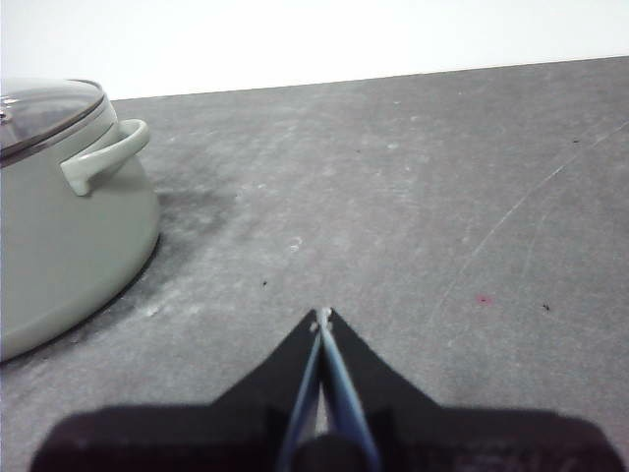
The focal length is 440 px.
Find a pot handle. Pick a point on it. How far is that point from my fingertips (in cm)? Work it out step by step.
Where the fingertips would meet: at (321, 320), depth ≈ 13.4 cm
Pot handle: at (82, 166), depth ≈ 28.2 cm
Ahead = object depth - fingertip depth = 28.2 - 13.4 = 14.8 cm
Right of the fingertips ≈ -15.2 cm
Down from the fingertips ≈ -6.9 cm
Distance = sqrt(ahead^2 + right^2 + down^2) = sqrt(14.8^2 + (-15.2)^2 + (-6.9)^2) = 22.3 cm
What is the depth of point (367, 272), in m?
0.34
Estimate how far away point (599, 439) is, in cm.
5.4
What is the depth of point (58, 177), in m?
0.28
